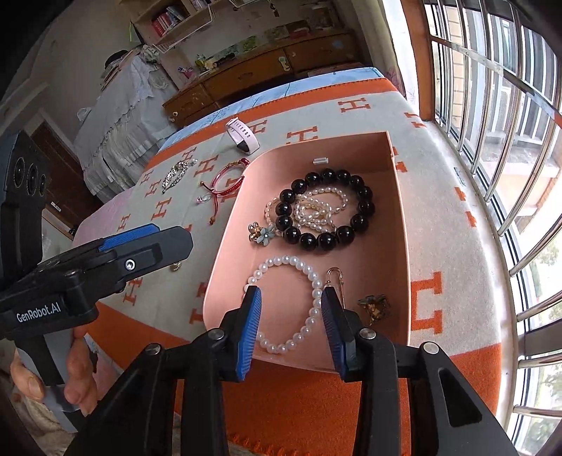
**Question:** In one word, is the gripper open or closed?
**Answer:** Open

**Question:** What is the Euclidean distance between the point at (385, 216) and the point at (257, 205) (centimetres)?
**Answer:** roughly 13.3 cm

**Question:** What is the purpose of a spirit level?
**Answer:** A spirit level is used to check whether a surface is perfectly horizontal or vertical.

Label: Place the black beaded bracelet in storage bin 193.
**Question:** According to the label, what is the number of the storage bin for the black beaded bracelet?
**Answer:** The bracelet should be placed in storage bin 193.

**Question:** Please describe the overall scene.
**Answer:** A black gripper with blue-tipped fingers is positioned over a pink tray holding beaded jewelry and small ornaments. The tray rests on an orange and white patterned cloth, with a few more accessories lying beyond it. Metal bars and a bright window are on the right, and wooden drawers stand in the background.

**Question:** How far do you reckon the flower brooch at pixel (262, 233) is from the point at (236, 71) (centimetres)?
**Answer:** roughly 131.9 cm

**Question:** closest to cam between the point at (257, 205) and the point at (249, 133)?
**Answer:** the point at (257, 205)

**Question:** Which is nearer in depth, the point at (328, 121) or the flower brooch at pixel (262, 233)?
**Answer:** the flower brooch at pixel (262, 233)

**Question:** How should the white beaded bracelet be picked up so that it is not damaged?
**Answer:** Gently, without pulling its string.

